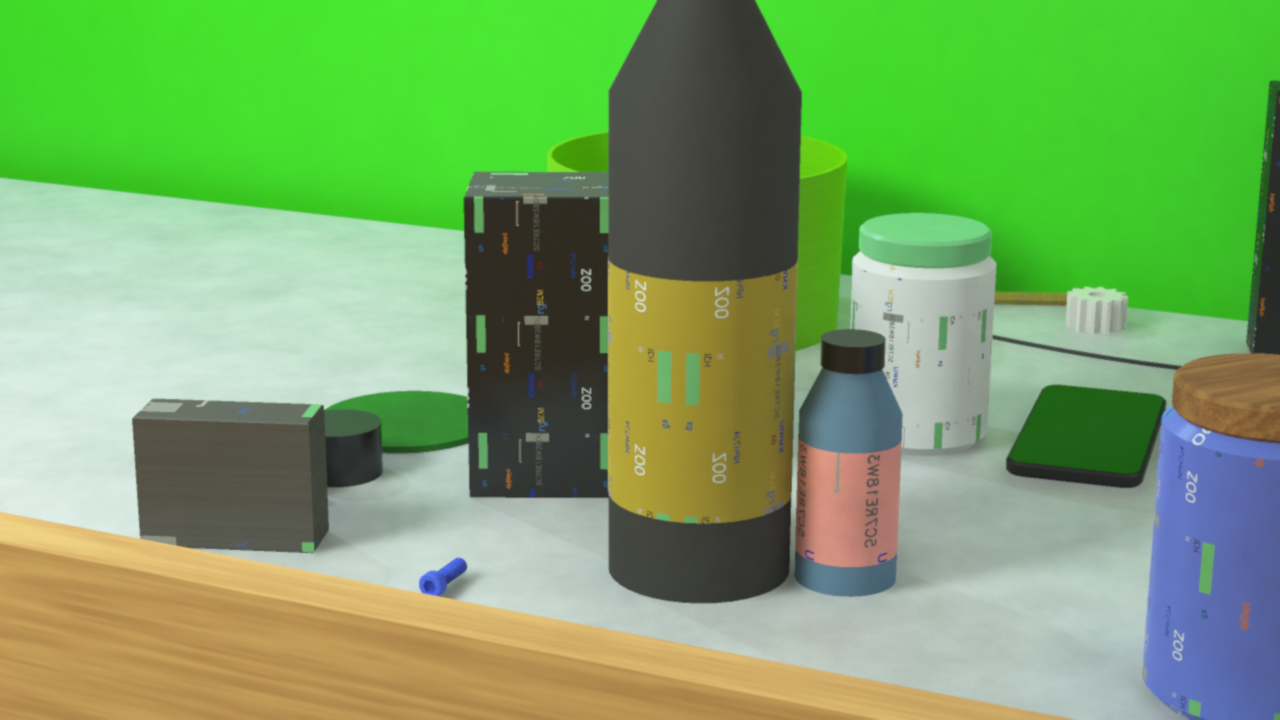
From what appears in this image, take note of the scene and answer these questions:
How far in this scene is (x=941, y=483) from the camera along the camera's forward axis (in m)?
1.159

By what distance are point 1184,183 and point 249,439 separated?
0.742 m

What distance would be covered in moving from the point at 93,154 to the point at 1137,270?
91.6 centimetres

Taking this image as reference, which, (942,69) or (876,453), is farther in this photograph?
(942,69)

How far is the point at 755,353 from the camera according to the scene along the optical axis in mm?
974

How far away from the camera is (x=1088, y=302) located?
4.718 ft

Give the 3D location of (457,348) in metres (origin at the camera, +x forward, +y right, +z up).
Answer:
(1.400, -0.119, 0.007)

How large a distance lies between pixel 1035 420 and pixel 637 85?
0.399m

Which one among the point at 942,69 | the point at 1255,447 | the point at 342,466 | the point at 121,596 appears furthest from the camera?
the point at 942,69

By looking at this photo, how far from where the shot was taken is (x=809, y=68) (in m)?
1.588

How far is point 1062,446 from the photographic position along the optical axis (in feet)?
3.915

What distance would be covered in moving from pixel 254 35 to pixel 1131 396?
0.845 m

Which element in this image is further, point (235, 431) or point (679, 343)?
point (235, 431)

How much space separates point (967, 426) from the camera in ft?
3.935

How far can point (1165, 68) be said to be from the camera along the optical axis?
147.9cm

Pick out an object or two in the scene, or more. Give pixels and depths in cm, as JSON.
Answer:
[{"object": "gear", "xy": [1096, 310], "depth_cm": 143.4}, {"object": "bottle", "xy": [848, 470], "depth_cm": 99.2}]

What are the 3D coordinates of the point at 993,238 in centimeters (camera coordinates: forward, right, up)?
(156.3, 25.7, 8.8)

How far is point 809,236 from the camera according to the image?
1.379 metres
